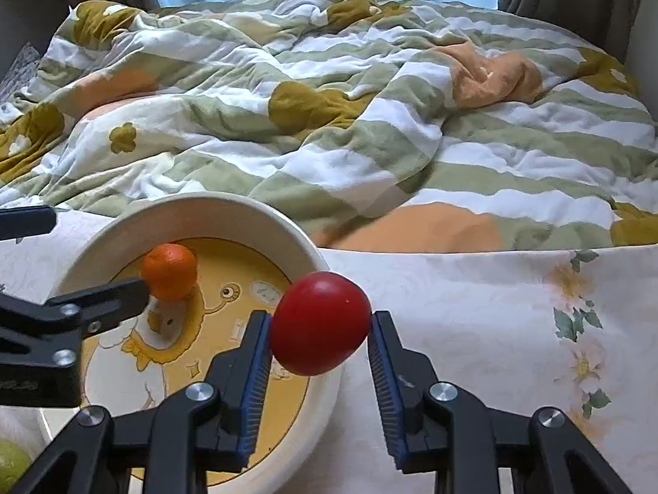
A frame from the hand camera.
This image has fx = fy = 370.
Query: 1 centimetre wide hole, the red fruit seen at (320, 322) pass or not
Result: Nope
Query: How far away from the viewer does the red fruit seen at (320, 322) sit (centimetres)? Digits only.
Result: 10.3
